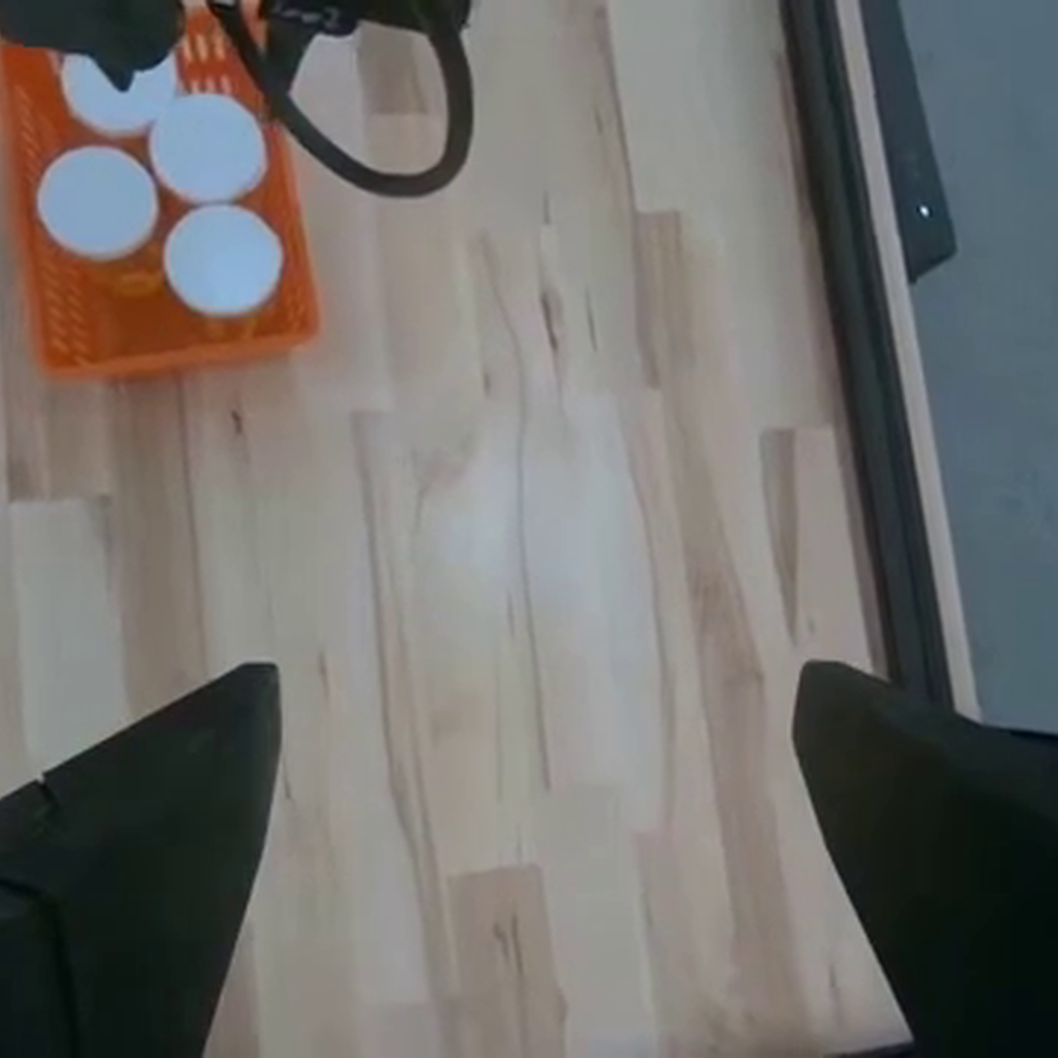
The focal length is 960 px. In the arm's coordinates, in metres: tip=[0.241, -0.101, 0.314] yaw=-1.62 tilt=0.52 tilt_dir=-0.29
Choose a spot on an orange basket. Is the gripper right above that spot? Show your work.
Orange basket: at (110, 327)
Where the gripper would land: (372, 679)
Gap right in the picture ≈ -0.123 m
Gap up in the picture ≈ 0.158 m
Picture right, in the arm's axes = (cos(yaw), sin(yaw)) = (cos(-1.62), sin(-1.62)) = (-0.049, -0.999)
Picture up, in the arm's axes = (-sin(yaw), cos(yaw)) = (0.999, -0.049)
Move = gap right × picture right + gap up × picture up = -0.123 × (-0.049, -0.999) + 0.158 × (0.999, -0.049) = (0.164, 0.115) m
Target = tip + move = (0.241, -0.101) + (0.164, 0.115) = (0.405, 0.014) m
Distance to move = √(0.164² + 0.115²) = 0.200 m
Lined up (within 0.02 m)? 0.200 ≥ 0.02, so no
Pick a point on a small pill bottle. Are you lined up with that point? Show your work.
Small pill bottle: at (207, 151)
Where the gripper would land: (372, 679)
Gap right in the picture ≈ -0.074 m
Gap up in the picture ≈ 0.210 m
Picture right, in the arm's axes = (cos(yaw), sin(yaw)) = (cos(-1.62), sin(-1.62)) = (-0.049, -0.999)
Picture up, in the arm's axes = (-sin(yaw), cos(yaw)) = (0.999, -0.049)
Move = gap right × picture right + gap up × picture up = -0.074 × (-0.049, -0.999) + 0.210 × (0.999, -0.049) = (0.213, 0.064) m
Target = tip + move = (0.241, -0.101) + (0.213, 0.064) = (0.454, -0.037) m
Distance to move = √(0.213² + 0.064²) = 0.222 m
Lined up (within 0.02 m)? 0.222 ≥ 0.02, so no
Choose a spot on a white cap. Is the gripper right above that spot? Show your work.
White cap: at (221, 245)
Where the gripper would land: (372, 679)
Gap right in the picture ≈ -0.066 m
Gap up in the picture ≈ 0.170 m
Picture right, in the arm's axes = (cos(yaw), sin(yaw)) = (cos(-1.62), sin(-1.62)) = (-0.049, -0.999)
Picture up, in the arm's axes = (-sin(yaw), cos(yaw)) = (0.999, -0.049)
Move = gap right × picture right + gap up × picture up = -0.066 × (-0.049, -0.999) + 0.170 × (0.999, -0.049) = (0.173, 0.058) m
Target = tip + move = (0.241, -0.101) + (0.173, 0.058) = (0.414, -0.043) m
Distance to move = √(0.173² + 0.058²) = 0.182 m
Lined up (within 0.02 m)? 0.182 ≥ 0.02, so no
